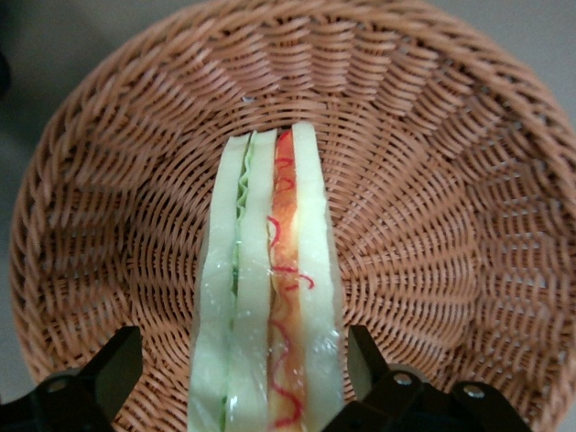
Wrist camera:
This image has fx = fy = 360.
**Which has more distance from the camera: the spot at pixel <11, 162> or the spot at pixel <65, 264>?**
the spot at pixel <11, 162>

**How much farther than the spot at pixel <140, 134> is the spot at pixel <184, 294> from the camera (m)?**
~0.032 m

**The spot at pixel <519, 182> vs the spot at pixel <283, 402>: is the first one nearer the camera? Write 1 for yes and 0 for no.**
0

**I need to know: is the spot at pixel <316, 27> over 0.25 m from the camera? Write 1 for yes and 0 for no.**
0

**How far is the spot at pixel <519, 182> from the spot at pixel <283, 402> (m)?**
~0.155 m

